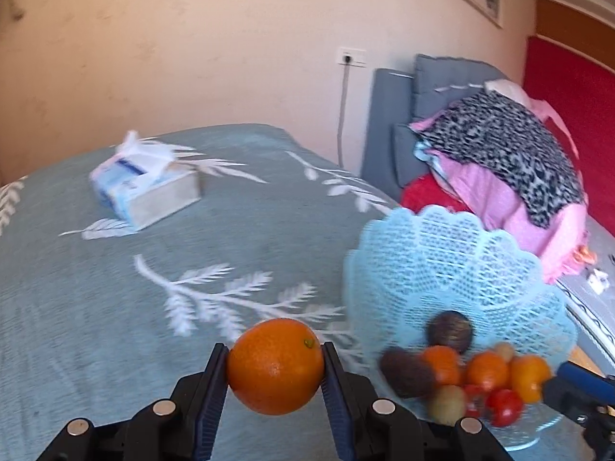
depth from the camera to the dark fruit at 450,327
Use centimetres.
It's about 19.3 cm away.

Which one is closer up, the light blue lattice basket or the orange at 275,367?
I'd say the orange.

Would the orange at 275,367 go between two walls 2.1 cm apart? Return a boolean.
False

